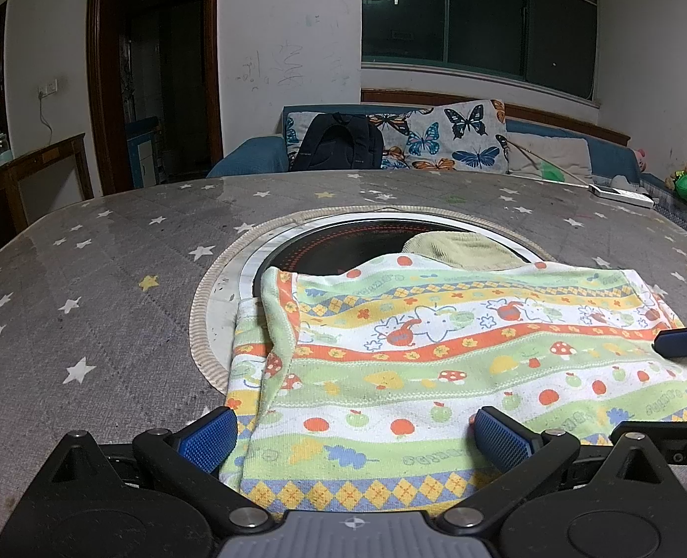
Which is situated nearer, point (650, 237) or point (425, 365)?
point (425, 365)

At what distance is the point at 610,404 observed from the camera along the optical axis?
5.34 inches

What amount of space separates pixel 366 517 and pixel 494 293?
0.18 metres

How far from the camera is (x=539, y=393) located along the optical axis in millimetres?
142

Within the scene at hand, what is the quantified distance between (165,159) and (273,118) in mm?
1992

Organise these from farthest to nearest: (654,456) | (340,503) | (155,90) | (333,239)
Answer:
(155,90)
(333,239)
(340,503)
(654,456)

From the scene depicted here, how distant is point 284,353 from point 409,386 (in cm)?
5.9

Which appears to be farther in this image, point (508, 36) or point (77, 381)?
point (508, 36)

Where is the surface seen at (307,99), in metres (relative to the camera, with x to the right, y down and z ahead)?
(-0.200, -0.984, 1.842)

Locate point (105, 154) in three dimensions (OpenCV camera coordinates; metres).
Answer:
(-1.475, -0.819, 1.866)

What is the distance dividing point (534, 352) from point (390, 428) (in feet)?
0.28

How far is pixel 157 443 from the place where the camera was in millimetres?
83

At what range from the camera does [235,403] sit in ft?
0.50

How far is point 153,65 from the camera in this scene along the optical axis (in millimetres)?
3171

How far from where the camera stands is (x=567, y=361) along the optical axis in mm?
155

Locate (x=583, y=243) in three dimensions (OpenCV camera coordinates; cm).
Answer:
(26.4, -4.7, 34.5)

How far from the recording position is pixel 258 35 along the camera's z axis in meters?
1.65

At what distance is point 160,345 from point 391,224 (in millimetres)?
254

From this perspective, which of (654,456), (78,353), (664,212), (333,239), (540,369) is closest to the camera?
(654,456)

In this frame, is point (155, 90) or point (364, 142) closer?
point (364, 142)

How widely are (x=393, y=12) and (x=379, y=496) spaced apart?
112.96 inches

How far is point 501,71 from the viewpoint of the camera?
2328 mm

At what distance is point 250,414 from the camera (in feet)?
0.48
